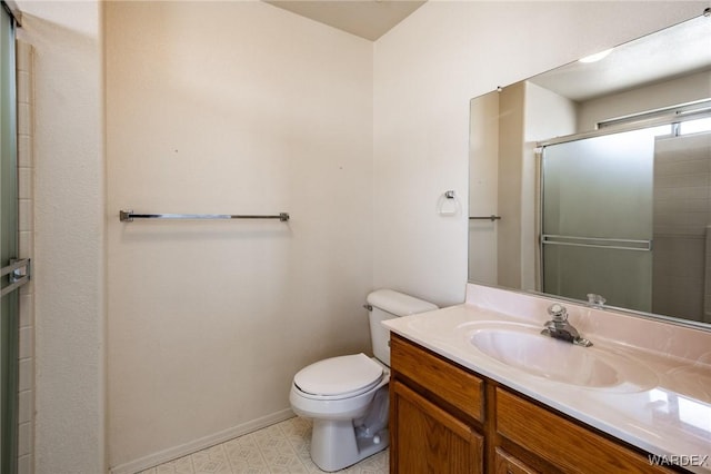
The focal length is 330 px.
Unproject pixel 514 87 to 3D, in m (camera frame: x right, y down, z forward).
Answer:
(0.67, -0.63, 1.37)

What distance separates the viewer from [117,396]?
1.51m

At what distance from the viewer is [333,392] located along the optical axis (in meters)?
1.45

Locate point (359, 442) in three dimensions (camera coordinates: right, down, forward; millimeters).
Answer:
(20, 1065, 1693)

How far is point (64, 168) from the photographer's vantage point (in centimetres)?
109

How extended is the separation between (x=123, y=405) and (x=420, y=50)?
7.71ft

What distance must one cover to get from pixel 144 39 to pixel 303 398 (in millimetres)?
1804

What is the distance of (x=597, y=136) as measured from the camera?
1128mm

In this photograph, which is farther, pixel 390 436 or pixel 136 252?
pixel 136 252

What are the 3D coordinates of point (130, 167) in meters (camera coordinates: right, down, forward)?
(-1.04, -0.32, 1.51)

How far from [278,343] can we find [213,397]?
419 mm

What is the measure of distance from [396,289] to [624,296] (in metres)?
1.16

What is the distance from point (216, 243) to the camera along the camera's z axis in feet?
5.61

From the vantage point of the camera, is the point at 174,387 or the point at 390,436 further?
the point at 174,387

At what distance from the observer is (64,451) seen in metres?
1.11

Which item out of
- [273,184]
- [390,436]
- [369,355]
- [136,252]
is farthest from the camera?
[369,355]

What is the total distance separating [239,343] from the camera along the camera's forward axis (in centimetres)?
179

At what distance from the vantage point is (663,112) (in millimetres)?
986

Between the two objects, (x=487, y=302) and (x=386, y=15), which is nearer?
(x=487, y=302)

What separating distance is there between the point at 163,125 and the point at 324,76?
38.2 inches

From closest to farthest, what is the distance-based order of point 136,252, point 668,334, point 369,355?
point 668,334, point 136,252, point 369,355

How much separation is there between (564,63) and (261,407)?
85.9 inches

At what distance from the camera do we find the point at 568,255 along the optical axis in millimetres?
1235
